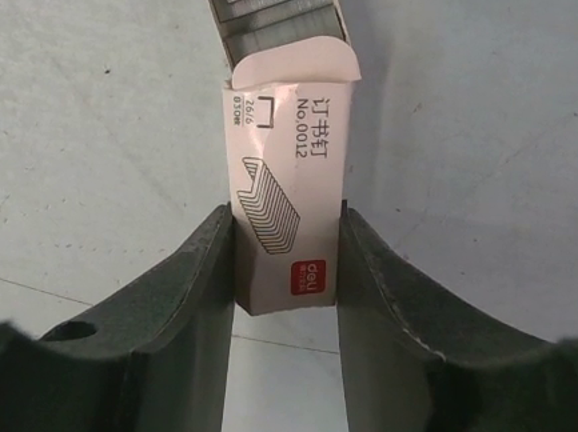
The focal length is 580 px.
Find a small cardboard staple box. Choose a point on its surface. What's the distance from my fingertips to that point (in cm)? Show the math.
Where the fingertips would meet: at (284, 215), depth ≈ 14.9 cm
Small cardboard staple box: at (287, 95), depth ≈ 12.4 cm
Forward = object depth - fingertip depth = 12.4 - 14.9 = -2.5 cm
Right of the fingertips ≈ 0.1 cm
Down from the fingertips ≈ -2.8 cm
Total distance = sqrt(forward^2 + right^2 + down^2) = sqrt((-2.5)^2 + 0.1^2 + (-2.8)^2) = 3.8 cm
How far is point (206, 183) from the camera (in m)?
0.15
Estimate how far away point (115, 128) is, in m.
0.15
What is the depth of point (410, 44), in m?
0.14
